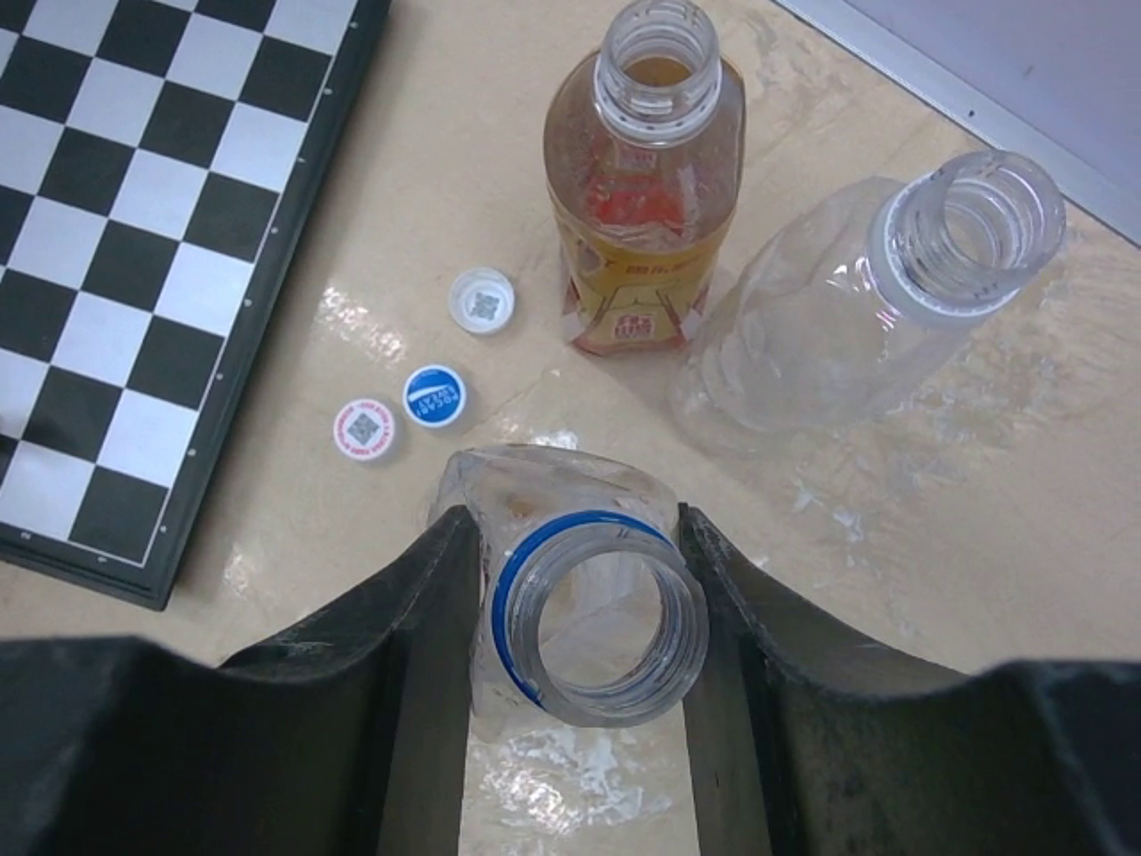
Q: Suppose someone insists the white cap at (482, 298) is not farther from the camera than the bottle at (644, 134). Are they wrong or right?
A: Wrong
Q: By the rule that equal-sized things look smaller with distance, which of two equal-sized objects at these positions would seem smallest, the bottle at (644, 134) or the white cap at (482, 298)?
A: The white cap
